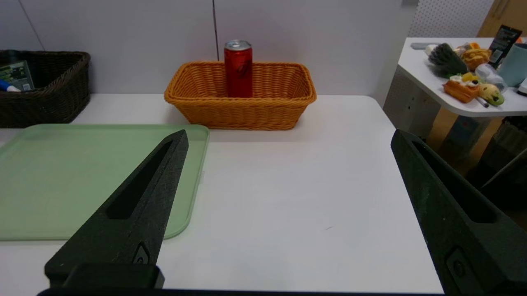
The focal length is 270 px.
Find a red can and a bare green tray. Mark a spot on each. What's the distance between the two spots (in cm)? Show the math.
Red can: pixel (236, 52), depth ≈ 50.3 cm
Bare green tray: pixel (68, 161), depth ≈ 48.0 cm
Gap in the image plane ≈ 36.7 cm
Depth gap = 50.3 - 48.0 = 2.3 cm
Total distance = √(gap in the image plane² + depth gap²) = √(36.7² + 2.3²) = 36.8 cm
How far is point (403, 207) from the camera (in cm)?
42.0
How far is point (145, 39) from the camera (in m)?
0.608
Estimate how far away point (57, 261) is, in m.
0.060
